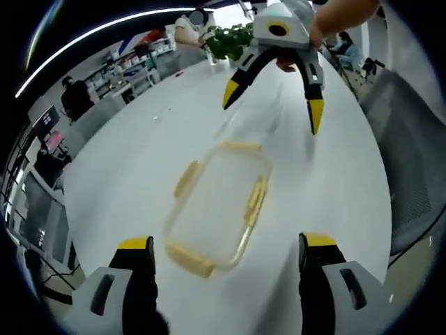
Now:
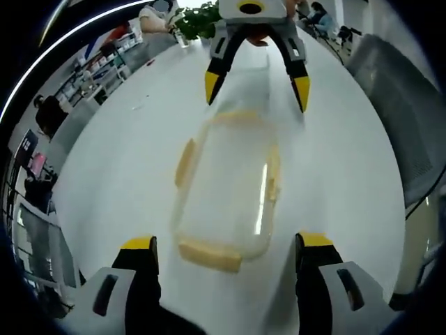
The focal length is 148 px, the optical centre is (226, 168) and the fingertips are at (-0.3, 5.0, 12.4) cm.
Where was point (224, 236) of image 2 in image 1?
[204, 246]
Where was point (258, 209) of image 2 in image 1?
[237, 229]
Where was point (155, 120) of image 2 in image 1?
[171, 134]
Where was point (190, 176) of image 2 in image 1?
[189, 191]
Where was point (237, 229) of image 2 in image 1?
[217, 243]
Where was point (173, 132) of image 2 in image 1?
[183, 150]
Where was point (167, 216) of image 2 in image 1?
[163, 221]
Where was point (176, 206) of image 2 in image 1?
[172, 214]
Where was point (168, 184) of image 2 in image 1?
[169, 194]
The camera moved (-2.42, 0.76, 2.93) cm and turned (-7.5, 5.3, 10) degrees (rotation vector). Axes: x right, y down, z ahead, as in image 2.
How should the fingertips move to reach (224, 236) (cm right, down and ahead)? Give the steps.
Match in image 1: (204, 246)
Lens distortion: large, but it mostly cancels out here
Without the rotation = (204, 246) rotated by (7.5, -5.3, -10) degrees = (203, 227)
Disparity in x = 203 - 224 = -21 px
Pixels from centre = 203 - 226 = -23 px
Depth = (focal length * move right - pixels from centre * move ahead) / disparity = (148 * (-2.42) - (-23) * 2.93) / (-21) = (-358.16 - (-67.39)) / (-21) = -290.77 / (-21) = 13.8 cm
Right of the camera: about -0.3 cm
Down from the camera: about 6.9 cm
Offset = (right, down, depth) - fingertips = (-0.3, 6.9, 13.8) - (-0.3, 5.0, 12.4) = (0.0, 1.9, 1.4) cm
If I closed now, would that point be between the fingertips? no
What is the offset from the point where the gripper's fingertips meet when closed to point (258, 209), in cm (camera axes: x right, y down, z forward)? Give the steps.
Match in image 1: (237, 229)
Lens distortion: small
Without the rotation = (237, 229) rotated by (7.5, -5.3, -10) degrees = (231, 206)
Disparity in x = 231 - 258 = -27 px
Pixels from centre = 231 - 226 = 5 px
Depth = (focal length * move right - pixels from centre * move ahead) / disparity = (148 * (-2.42) - 5 * 2.93) / (-27) = (-358.16 - 14.65) / (-27) = -372.81 / (-27) = 13.8 cm
Right of the camera: about 3.1 cm
Down from the camera: about 4.0 cm
Offset = (right, down, depth) - fingertips = (3.1, 4.0, 13.8) - (-0.3, 5.0, 12.4) = (3.4, -1.0, 1.4) cm
If I closed now, would that point be between the fingertips? maybe
